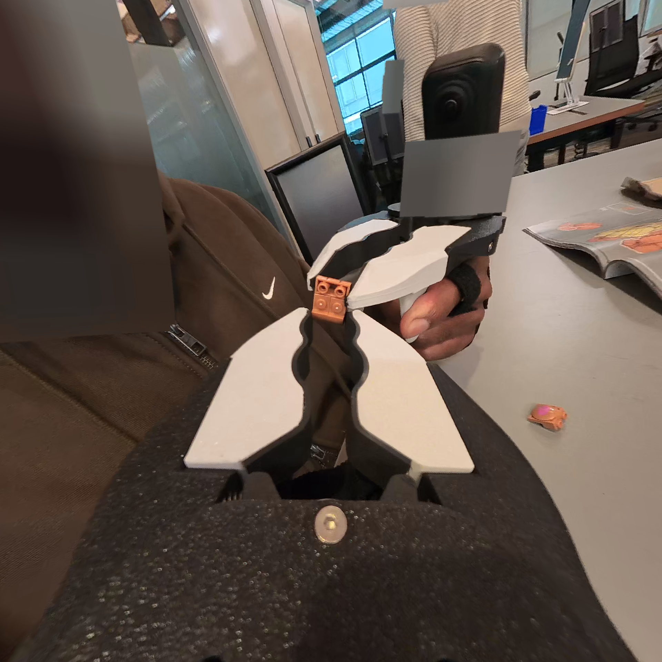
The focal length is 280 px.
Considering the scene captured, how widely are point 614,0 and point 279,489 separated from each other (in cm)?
447.4

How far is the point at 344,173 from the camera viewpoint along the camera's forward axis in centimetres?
79.9

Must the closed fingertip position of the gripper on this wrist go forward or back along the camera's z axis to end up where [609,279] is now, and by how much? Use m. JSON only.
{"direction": "forward", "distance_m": 0.145}

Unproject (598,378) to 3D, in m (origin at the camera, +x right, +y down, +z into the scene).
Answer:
(0.201, 0.036, 0.209)

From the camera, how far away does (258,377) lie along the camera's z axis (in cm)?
8.6

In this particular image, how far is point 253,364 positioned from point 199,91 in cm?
295.0

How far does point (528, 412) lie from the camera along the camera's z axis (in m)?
0.207

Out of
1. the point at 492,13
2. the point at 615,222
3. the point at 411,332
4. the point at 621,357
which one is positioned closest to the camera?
the point at 411,332

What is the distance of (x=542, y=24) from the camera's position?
377.8cm

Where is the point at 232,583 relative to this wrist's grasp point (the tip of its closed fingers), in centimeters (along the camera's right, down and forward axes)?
(-1.5, 4.7, -10.2)

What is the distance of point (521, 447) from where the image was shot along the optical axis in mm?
189

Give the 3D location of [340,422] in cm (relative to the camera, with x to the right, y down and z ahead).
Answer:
(0.9, 8.7, 26.4)

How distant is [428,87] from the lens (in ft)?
0.555

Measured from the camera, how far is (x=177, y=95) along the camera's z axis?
2.089m

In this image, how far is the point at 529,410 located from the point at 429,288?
13.9cm

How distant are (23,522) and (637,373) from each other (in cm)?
38.4

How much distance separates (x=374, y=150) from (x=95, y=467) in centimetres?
215.1

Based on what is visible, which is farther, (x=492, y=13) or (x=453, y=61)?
(x=492, y=13)

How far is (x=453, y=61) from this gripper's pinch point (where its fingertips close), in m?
0.160

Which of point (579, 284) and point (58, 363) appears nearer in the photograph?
point (58, 363)

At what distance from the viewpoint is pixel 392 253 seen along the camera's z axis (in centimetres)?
13.5

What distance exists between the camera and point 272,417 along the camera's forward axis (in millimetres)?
74

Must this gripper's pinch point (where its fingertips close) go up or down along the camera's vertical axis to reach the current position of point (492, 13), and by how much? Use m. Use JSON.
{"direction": "up", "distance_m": 0.983}

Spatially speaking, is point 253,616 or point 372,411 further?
point 372,411

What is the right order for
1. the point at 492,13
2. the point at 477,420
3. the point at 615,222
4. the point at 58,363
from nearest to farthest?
1. the point at 477,420
2. the point at 58,363
3. the point at 615,222
4. the point at 492,13

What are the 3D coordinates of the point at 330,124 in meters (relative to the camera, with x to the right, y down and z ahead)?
(-0.007, -2.629, 3.533)

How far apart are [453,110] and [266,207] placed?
2839 millimetres
